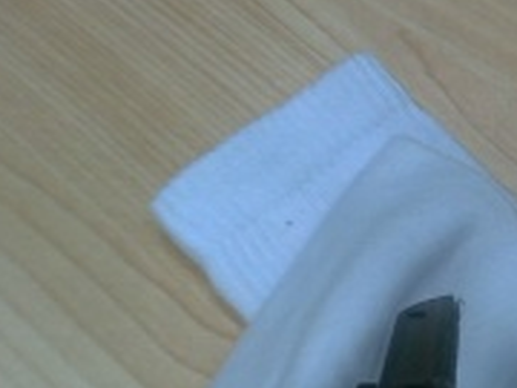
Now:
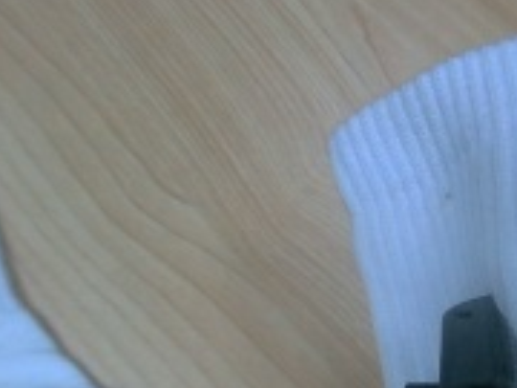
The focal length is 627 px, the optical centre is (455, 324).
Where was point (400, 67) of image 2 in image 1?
[481, 103]
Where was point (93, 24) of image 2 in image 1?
[68, 114]
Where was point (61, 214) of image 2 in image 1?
[76, 387]
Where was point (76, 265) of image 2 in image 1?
out of view
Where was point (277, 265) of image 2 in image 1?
out of view
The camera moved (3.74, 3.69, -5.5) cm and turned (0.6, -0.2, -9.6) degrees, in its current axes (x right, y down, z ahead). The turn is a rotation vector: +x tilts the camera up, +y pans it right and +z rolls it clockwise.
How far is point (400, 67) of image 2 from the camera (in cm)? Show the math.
In image 1: (481, 103)
Lens distortion: small
Corrected for the turn = (481, 103) rotated by (-0.6, 0.2, 9.6) degrees = (519, 118)
Parallax in x = 519 − 400 = 119 px
Pixels from centre = 519 − 455 = 64 px
Depth = (focal length × move right − pixels from centre × move ahead) ÷ parallax = (627 × 3.74 − 64 × (-5.5)) ÷ 119 = (2344.98 − (-352)) ÷ 119 = 2696.98 ÷ 119 = 22.7 cm
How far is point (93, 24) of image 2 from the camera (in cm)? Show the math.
In image 1: (68, 114)
Lens distortion: small
Corrected for the turn = (68, 114) rotated by (-0.6, 0.2, 9.6) degrees = (112, 61)
Parallax in y = 61 − 24 = 37 px
Pixels from centre = 61 − 324 = -263 px
Depth = (focal length × move down − pixels from centre × move ahead) ÷ parallax = (627 × 3.69 − (-263) × (-5.5)) ÷ 37 = (2313.63 − 1446.5) ÷ 37 = 867.13 ÷ 37 = 23.4 cm
